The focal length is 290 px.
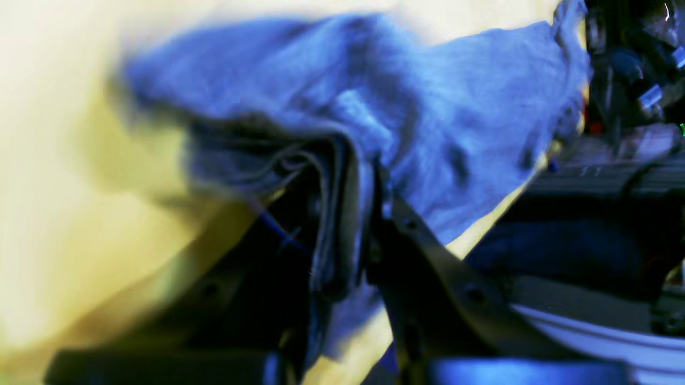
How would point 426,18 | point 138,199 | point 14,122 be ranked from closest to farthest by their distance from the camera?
point 14,122
point 138,199
point 426,18

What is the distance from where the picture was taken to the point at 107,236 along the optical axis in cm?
9.4

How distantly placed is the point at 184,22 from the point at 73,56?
3.7 centimetres

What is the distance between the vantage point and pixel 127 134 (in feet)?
0.32

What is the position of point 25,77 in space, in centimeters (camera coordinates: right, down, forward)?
(-9.0, -3.3, 7.9)

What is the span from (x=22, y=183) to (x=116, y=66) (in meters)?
0.04

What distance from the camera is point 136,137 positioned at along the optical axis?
9.9 centimetres

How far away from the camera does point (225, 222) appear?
0.11 m

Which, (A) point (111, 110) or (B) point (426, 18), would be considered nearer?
(A) point (111, 110)

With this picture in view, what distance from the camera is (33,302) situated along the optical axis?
0.08 m

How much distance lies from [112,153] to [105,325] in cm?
5.6

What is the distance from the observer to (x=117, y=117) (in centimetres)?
9.6

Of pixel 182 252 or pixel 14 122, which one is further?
pixel 182 252

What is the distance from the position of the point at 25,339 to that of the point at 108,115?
0.07m

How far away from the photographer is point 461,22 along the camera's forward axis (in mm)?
225

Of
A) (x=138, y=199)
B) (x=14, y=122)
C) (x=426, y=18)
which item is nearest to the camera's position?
(x=14, y=122)

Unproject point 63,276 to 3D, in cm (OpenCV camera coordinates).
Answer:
(-8.6, 2.4, 8.7)

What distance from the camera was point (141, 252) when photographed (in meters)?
0.10

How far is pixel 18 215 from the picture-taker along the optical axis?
0.08 meters

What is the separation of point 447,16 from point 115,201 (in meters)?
0.24

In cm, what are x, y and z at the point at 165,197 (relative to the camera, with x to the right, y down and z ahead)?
(-6.6, 0.1, 10.5)

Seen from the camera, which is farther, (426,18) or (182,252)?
(426,18)
